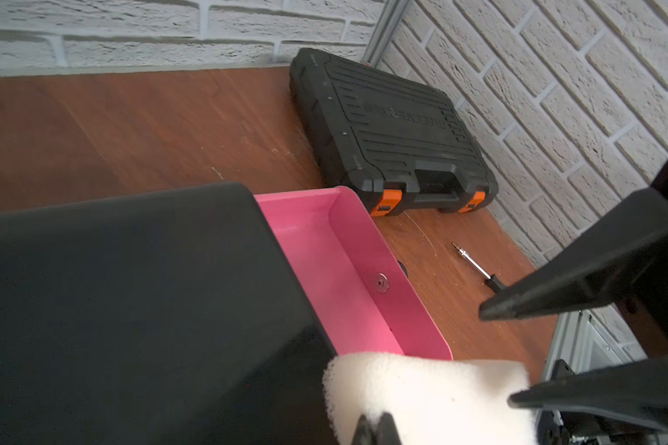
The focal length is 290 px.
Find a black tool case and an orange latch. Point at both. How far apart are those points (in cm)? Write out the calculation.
Black tool case: pixel (394, 144), depth ≈ 46.6 cm
Orange latch: pixel (391, 197), depth ≈ 43.4 cm
Difference in the image plane ≈ 8.5 cm
Depth difference = 46.6 − 43.4 = 3.2 cm
Distance = √(difference in the image plane² + depth difference²) = √(8.5² + 3.2²) = 9.1 cm
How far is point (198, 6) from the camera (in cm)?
40.3
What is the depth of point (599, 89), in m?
0.525
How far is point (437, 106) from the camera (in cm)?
61.1
